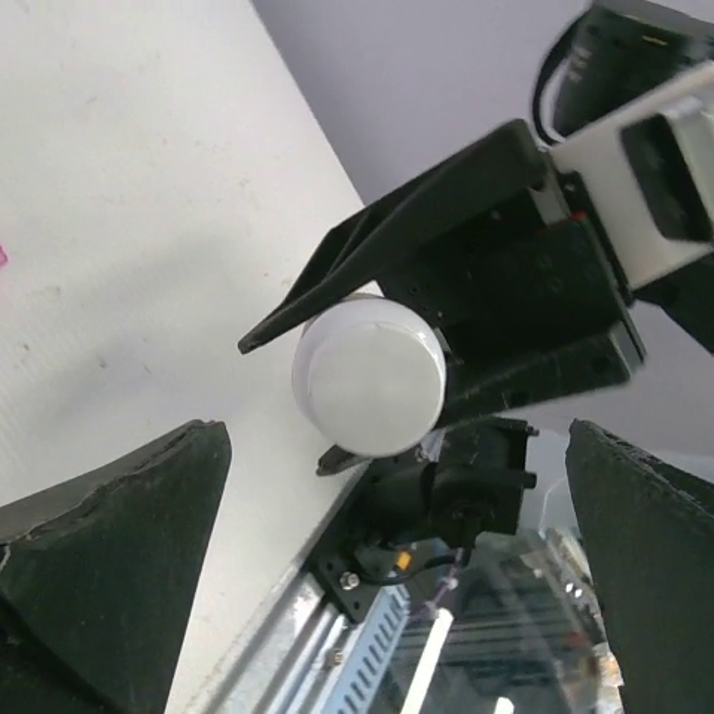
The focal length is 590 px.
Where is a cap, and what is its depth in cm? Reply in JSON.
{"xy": [368, 372], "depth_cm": 16.3}
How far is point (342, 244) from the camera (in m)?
0.247
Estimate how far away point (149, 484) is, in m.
0.105
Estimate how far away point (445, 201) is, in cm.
19.8
